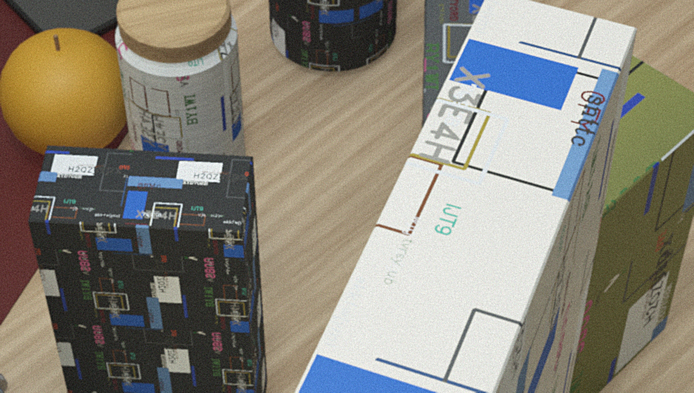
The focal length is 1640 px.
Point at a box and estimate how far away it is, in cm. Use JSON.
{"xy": [151, 270], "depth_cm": 69.7}
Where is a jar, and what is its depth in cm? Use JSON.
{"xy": [181, 75], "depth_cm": 83.2}
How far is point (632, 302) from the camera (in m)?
0.785
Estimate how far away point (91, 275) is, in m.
0.702
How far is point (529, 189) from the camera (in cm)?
51.2
